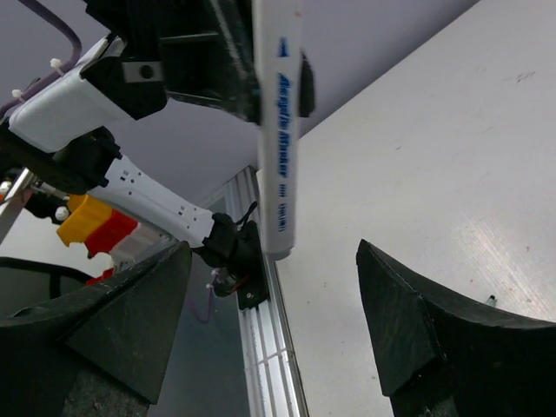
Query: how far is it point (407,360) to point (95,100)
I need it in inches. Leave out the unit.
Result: 12.9
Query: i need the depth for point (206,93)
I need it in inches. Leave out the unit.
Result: 5.6
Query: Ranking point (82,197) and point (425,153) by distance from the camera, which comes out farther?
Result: point (82,197)
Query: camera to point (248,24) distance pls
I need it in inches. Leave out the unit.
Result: 4.1
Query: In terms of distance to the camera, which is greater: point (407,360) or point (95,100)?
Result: point (95,100)
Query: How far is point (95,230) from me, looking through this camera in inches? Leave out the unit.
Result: 37.6
